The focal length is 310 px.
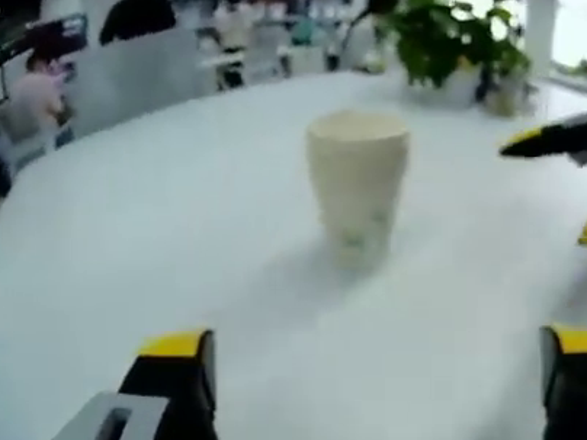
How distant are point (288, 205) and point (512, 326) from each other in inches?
9.91

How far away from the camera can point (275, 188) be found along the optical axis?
38.1cm

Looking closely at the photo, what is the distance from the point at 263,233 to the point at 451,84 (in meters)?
0.614

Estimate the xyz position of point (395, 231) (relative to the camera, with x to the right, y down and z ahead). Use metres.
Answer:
(0.097, 0.012, 0.283)

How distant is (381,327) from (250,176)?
0.913 ft

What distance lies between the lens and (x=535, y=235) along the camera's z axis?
0.798 feet

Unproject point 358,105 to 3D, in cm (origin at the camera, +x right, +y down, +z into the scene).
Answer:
(14.9, -27.8, 70.1)

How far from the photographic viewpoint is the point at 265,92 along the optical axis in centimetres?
92.3

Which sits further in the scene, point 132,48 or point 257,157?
point 132,48

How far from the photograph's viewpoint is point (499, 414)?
12.4 cm

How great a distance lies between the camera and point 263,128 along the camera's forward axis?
59.0cm

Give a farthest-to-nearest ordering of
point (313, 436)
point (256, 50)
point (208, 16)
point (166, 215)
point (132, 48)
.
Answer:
point (208, 16), point (256, 50), point (132, 48), point (166, 215), point (313, 436)

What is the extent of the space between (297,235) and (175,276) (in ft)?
0.403

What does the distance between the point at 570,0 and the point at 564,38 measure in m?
0.721

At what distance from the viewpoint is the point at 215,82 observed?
2.594 m

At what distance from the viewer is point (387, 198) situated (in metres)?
0.200

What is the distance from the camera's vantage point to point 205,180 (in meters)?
0.421

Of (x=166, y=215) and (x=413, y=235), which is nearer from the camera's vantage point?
(x=413, y=235)

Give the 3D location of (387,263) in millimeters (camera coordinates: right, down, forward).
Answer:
(78, 37, 249)

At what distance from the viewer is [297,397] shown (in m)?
0.165

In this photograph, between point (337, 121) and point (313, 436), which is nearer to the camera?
point (313, 436)

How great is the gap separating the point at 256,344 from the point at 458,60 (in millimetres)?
700

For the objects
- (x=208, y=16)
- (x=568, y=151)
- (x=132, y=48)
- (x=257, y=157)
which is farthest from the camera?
(x=208, y=16)
